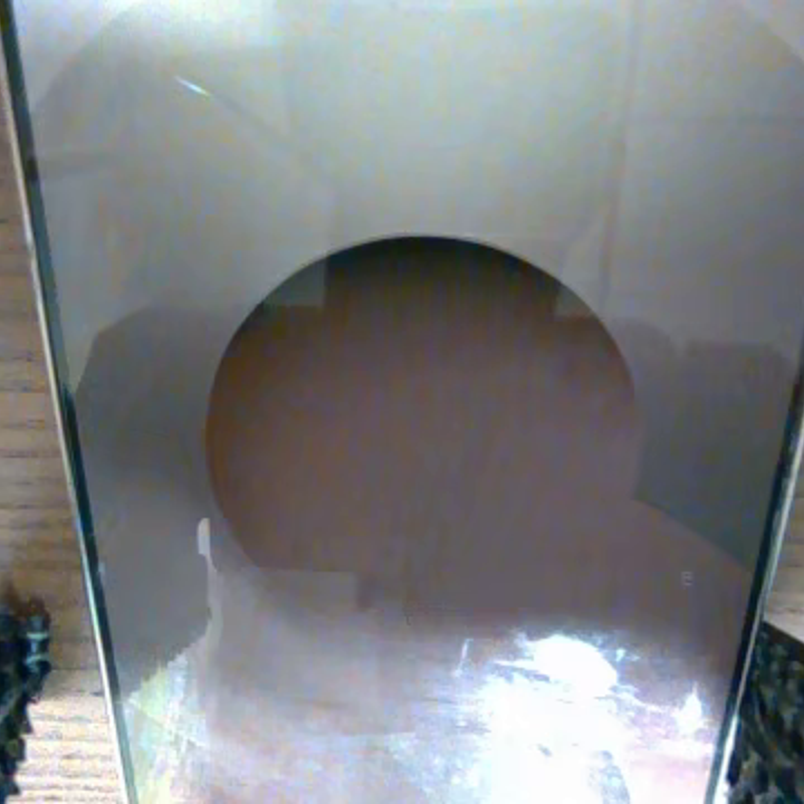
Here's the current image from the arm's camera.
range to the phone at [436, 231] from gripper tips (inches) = 2.2
